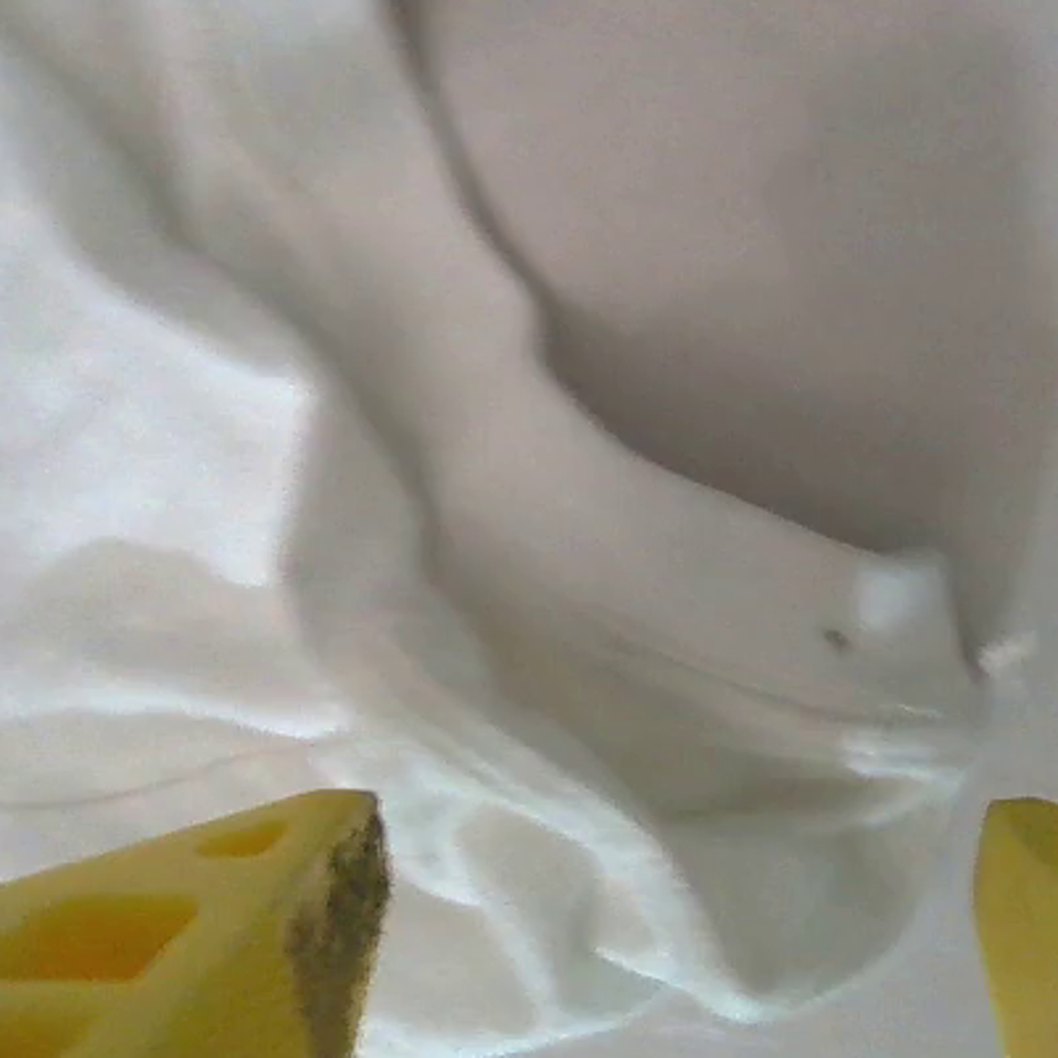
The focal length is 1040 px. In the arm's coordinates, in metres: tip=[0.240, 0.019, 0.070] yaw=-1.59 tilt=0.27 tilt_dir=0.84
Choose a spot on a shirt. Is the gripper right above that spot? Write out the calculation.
Shirt: pixel (621, 711)
Going straight down, the gripper lands at: (756, 620)
Gap right in the picture ≈ -0.019 m
Gap up in the picture ≈ -0.014 m
Picture right, in the arm's axes = (cos(yaw), sin(yaw)) = (cos(-1.59), sin(-1.59)) = (-0.019, -1.000)
Picture up, in the arm's axes = (-sin(yaw), cos(yaw)) = (1.000, -0.019)
Move = gap right * picture right + gap up * picture up = -0.019 * (-0.019, -1.000) + (-0.014) * (1.000, -0.019) = (-0.014, 0.019) m
Goal = tip + move = (0.240, 0.019) + (-0.014, 0.019) = (0.226, 0.038) m
Distance to move = sqrt((-0.014)^2 + 0.019^2) = 0.024 m
Lined up (within 0.02 m)? 0.024 >= 0.02, so no
